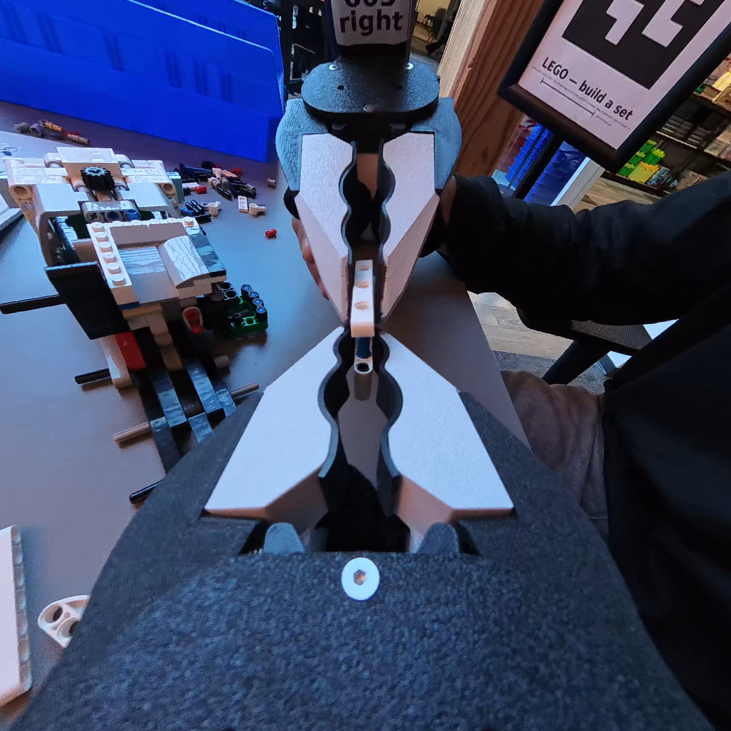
In terms of distance to the camera, which is greater: the spot at (542, 286) or the spot at (304, 511)? The spot at (542, 286) is further away.
Report the depth difference of the spot at (520, 219) with respect to the spot at (19, 477). My estimate is 16.6 cm.
Need the farther of the spot at (394, 323) and the spot at (720, 106) from the camera. The spot at (720, 106), by depth.
In this picture, how far from the camera is the spot at (609, 486)? 33.1 cm or so.
Can you estimate how far the spot at (394, 323) is from the spot at (304, 511)? It's about 20.9 cm.
What's the 3D distance the spot at (609, 486) to the spot at (720, 106)? Close to 661.7 cm.
